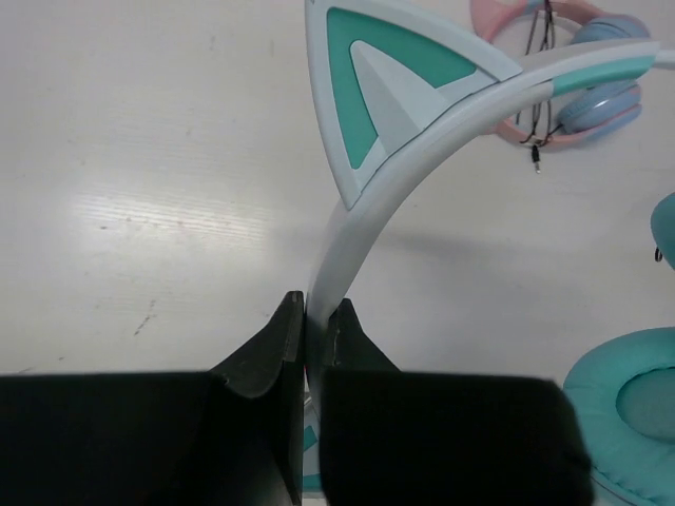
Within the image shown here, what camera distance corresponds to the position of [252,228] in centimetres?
45.1

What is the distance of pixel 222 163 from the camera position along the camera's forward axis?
0.45 m

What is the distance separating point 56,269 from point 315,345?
1.328 feet

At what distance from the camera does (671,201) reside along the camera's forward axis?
143 mm

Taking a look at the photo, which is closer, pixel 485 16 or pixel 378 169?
pixel 378 169

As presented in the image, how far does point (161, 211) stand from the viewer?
0.43 meters

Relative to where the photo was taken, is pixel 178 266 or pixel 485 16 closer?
pixel 178 266

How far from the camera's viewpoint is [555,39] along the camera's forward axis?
0.52 m

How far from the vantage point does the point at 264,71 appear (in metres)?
0.46

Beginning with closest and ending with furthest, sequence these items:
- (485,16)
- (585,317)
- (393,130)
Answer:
(393,130) < (485,16) < (585,317)

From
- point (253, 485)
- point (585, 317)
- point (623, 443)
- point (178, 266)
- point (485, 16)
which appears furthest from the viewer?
point (585, 317)

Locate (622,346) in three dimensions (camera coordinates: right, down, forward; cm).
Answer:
(11.3, 3.5, 16.2)

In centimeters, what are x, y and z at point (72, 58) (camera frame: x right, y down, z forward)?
(-27.2, -20.3, 41.9)

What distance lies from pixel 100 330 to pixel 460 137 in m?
0.43

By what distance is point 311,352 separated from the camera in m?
0.12

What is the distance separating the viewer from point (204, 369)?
0.44 meters

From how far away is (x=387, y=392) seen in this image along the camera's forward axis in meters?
0.03

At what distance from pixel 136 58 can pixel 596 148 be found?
0.56 meters

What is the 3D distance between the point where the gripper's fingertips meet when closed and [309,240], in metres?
0.32

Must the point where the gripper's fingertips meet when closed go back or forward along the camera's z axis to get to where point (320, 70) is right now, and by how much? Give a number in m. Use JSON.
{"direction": "back", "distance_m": 0.043}

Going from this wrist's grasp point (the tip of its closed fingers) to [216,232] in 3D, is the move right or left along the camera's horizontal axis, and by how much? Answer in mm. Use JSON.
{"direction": "left", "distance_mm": 123}

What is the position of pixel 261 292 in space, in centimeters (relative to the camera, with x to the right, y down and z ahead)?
(-8.3, 3.9, 45.2)

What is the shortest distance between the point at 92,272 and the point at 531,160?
1.706 ft

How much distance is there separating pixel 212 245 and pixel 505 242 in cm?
34.6

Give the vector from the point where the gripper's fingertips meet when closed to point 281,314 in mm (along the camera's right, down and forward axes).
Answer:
(-10, 0, -32)

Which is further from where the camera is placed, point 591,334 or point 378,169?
point 591,334
